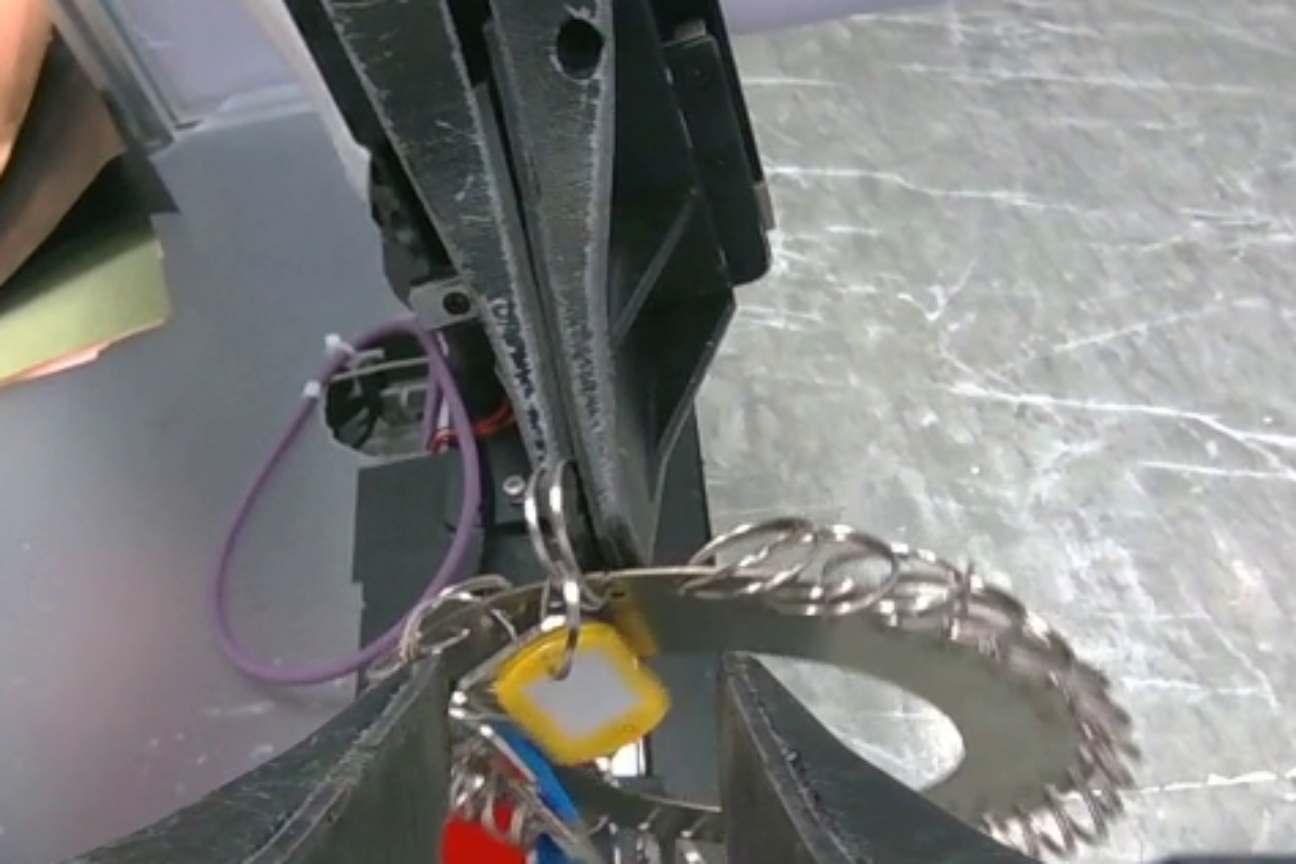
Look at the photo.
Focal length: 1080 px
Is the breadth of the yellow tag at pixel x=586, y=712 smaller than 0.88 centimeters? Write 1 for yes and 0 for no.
0
